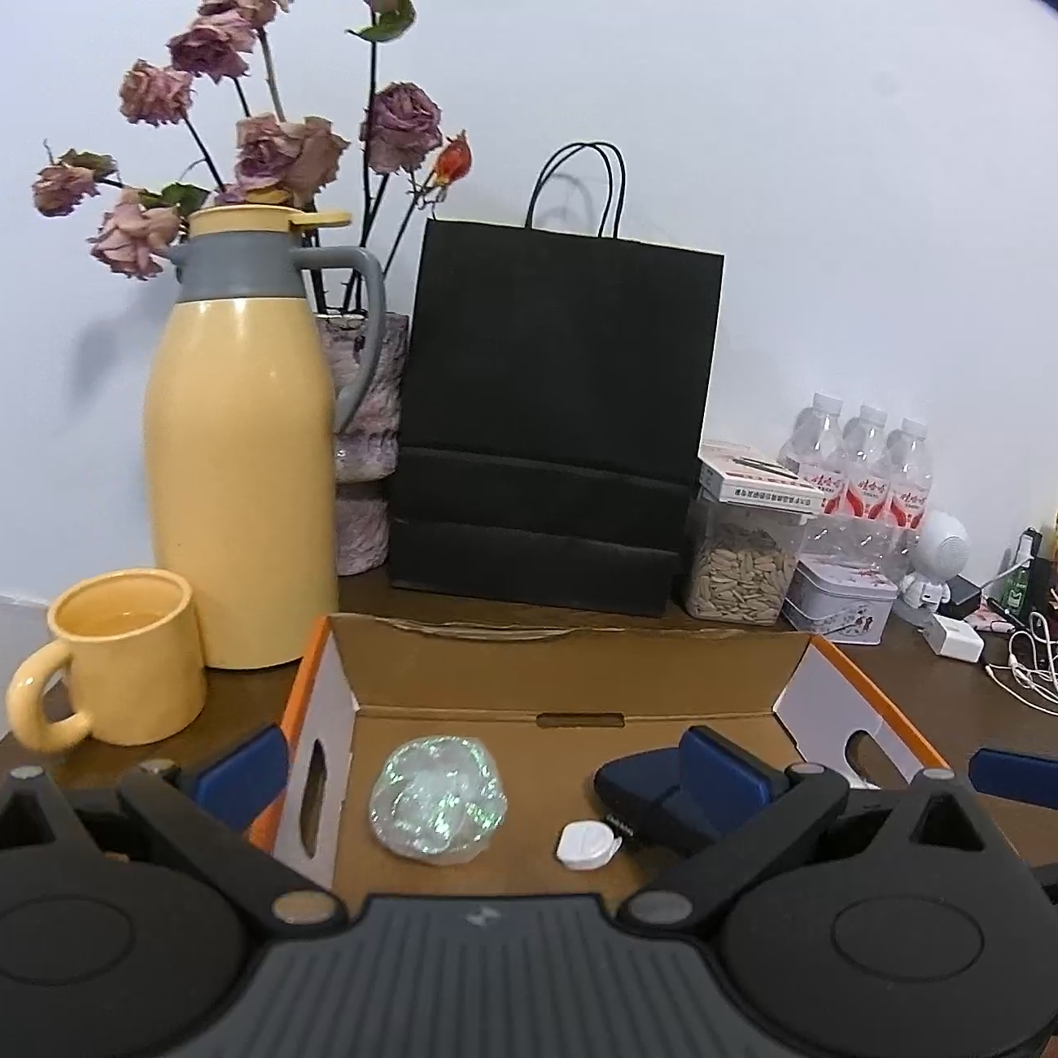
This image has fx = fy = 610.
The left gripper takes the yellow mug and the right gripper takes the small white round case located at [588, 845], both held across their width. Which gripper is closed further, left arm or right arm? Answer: right arm
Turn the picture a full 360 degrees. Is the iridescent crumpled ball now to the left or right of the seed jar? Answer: left
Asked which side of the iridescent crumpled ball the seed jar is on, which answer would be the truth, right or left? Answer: right
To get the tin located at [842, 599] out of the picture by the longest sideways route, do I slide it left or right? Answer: left
